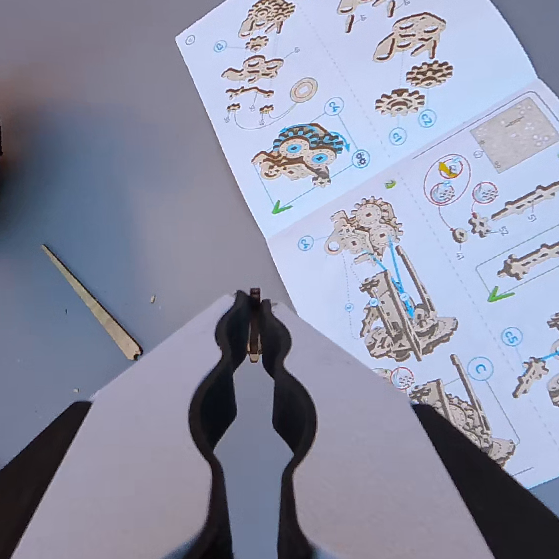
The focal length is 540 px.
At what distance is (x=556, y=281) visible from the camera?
22.4 centimetres

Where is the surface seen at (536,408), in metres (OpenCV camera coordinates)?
(0.101, 0.053, 0.210)

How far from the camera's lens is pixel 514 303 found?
0.226 meters

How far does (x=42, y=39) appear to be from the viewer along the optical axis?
1.283 ft

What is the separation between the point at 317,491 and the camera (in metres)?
0.075

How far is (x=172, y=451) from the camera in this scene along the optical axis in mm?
82

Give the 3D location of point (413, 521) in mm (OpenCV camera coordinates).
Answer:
(18, 34, 70)

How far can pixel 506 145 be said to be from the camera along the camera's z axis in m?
0.248

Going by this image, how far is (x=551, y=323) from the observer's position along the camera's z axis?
219 millimetres

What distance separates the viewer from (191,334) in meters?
0.114

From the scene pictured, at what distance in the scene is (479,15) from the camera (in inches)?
10.46

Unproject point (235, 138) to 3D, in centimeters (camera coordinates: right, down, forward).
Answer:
(-2.4, -7.2, 29.9)
